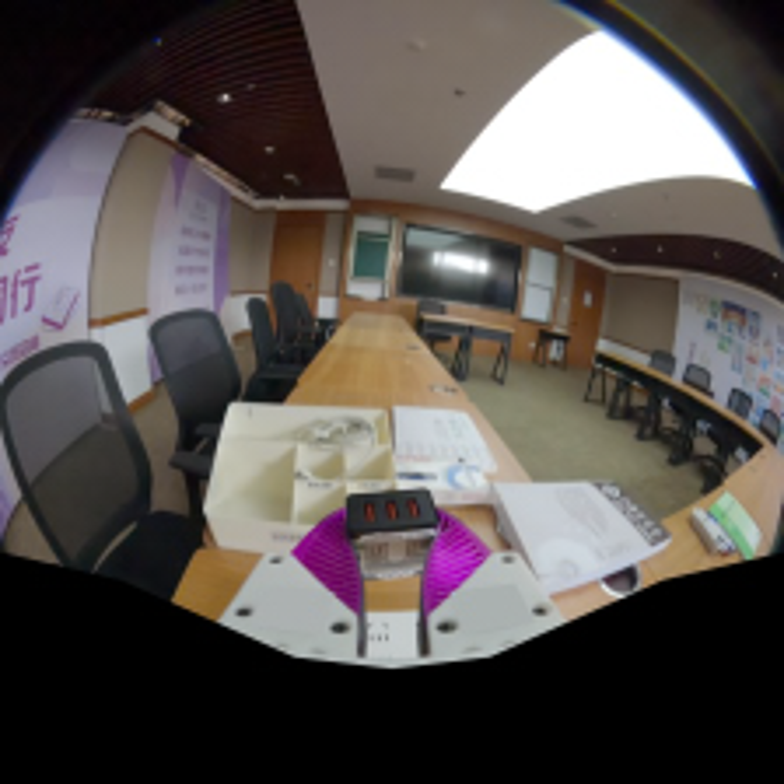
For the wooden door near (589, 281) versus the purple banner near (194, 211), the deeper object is the wooden door.
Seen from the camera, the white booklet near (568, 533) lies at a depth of 318 millimeters.
